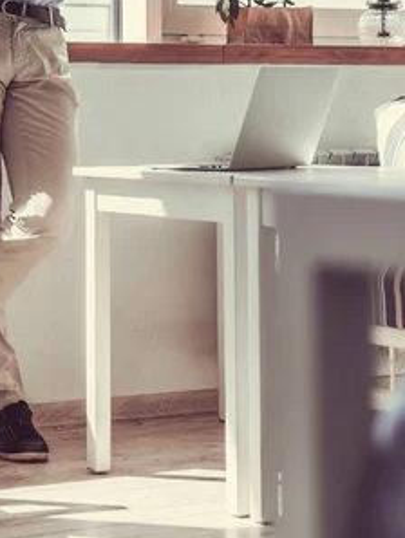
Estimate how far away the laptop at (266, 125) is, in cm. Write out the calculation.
Edges: (153, 168), (339, 71)
Physical span ≈ 38.7 cm
Span in pixels = √((339 − 153)² + (168 − 71)²) = 210 px
Focal length ≈ 1560 px
Depth = focal length × physical span / span in pixels = 1560 × 38.7 / 210 = 287.5 cm
